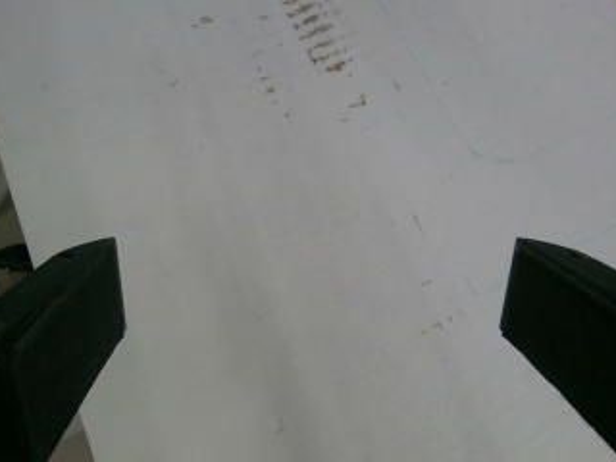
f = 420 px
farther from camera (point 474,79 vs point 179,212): Point 474,79
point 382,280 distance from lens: 28 centimetres
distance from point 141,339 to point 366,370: 14 centimetres
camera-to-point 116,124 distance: 27 centimetres
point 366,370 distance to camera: 26 centimetres
